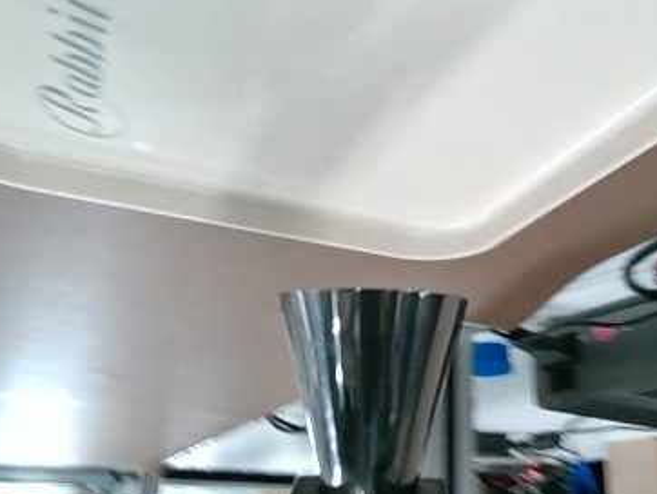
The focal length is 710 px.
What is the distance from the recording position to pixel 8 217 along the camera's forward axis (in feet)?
1.128

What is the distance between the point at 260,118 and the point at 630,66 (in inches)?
4.86

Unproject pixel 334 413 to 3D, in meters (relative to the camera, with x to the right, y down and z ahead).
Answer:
(0.001, 0.033, 0.140)

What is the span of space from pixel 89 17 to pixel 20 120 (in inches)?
2.74

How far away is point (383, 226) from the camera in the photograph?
1.064ft

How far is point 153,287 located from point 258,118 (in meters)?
0.205

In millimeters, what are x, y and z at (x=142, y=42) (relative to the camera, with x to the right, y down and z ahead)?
(-54, -60, 217)

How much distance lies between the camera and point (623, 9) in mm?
187

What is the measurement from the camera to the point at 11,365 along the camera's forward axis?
63.8cm

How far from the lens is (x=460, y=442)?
428 mm

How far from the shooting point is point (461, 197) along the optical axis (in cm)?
29.5

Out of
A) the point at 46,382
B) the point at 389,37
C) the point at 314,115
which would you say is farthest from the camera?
the point at 46,382

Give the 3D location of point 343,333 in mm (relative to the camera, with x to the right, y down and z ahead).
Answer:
(3, 17, 137)

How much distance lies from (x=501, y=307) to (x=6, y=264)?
284 mm

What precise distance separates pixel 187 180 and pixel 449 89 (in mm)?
120

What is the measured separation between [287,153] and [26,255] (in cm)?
19.0

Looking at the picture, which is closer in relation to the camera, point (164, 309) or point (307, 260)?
point (307, 260)

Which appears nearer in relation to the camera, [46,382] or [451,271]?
[451,271]

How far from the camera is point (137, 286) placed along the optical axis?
1.395ft

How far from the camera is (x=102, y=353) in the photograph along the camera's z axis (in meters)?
0.583

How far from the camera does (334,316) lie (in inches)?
5.41

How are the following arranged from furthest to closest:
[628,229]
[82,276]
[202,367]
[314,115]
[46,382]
[46,382], [202,367], [82,276], [628,229], [314,115]
